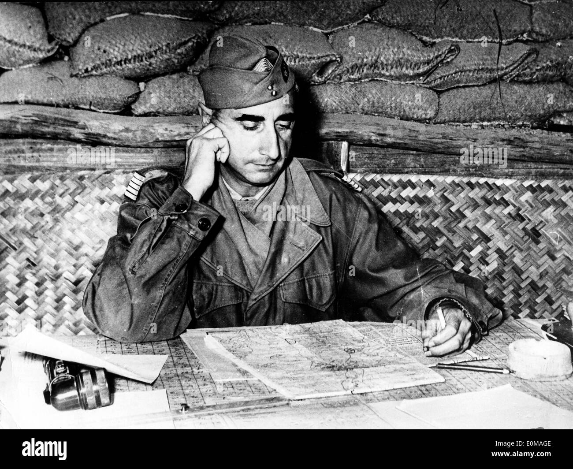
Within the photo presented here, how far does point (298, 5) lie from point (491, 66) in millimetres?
812

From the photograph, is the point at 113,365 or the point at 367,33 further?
the point at 367,33

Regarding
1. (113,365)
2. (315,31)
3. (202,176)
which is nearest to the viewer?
(113,365)

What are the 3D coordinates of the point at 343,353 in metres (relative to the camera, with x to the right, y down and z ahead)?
(0.15, 0.31, 1.68)

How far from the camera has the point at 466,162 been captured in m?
2.68

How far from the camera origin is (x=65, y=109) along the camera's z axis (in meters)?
2.33

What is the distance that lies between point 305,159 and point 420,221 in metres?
0.59

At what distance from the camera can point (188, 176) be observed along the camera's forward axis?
2043 millimetres

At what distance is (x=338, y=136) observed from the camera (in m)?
2.53

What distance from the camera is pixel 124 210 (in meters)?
2.02

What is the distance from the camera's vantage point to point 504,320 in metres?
2.04

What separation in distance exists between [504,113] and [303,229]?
41.4 inches

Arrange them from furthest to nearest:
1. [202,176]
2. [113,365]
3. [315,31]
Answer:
[315,31] > [202,176] > [113,365]

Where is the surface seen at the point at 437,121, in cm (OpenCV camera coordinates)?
(61, -46, 264)

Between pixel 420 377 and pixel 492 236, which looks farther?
pixel 492 236

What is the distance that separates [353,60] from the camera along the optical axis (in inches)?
97.7

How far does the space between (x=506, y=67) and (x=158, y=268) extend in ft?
5.33

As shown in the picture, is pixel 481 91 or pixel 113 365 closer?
pixel 113 365

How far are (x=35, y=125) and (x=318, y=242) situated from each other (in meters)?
1.08

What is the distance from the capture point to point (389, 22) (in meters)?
2.49

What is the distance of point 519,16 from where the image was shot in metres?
2.56

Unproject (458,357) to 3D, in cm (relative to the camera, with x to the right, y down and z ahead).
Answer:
(45, 32, 172)

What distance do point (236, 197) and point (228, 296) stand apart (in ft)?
1.13
